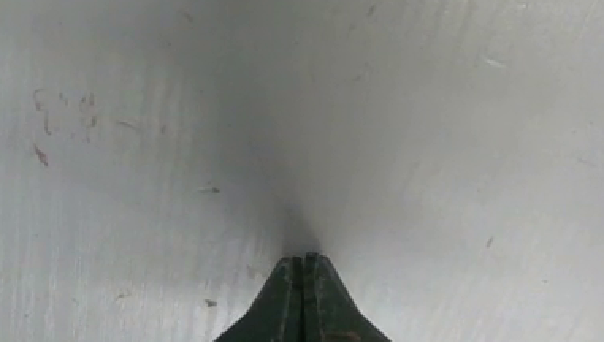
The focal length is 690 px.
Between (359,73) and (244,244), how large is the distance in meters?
0.046

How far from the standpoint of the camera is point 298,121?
13.9 cm

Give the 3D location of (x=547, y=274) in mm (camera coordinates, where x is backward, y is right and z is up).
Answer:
(-156, 57, -24)

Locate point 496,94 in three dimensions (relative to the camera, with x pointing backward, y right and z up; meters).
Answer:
(-0.137, 0.039, 0.015)

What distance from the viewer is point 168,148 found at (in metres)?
0.142

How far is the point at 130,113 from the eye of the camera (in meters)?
0.139

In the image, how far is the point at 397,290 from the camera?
0.158 meters

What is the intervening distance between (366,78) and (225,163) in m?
0.034

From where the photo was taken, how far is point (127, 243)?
15.2 centimetres

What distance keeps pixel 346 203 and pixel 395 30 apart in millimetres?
38

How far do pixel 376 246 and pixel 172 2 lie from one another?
67 mm

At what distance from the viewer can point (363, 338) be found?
0.313 ft

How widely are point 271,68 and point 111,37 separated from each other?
1.23 inches

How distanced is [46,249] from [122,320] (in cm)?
2.5

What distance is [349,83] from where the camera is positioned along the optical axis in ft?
0.444

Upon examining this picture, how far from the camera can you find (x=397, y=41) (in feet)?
0.432

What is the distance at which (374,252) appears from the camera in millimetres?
153

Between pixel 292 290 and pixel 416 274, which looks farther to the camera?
pixel 416 274

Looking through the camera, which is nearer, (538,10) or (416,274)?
(538,10)

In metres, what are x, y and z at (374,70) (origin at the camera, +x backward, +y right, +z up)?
(-0.134, 0.014, 0.020)
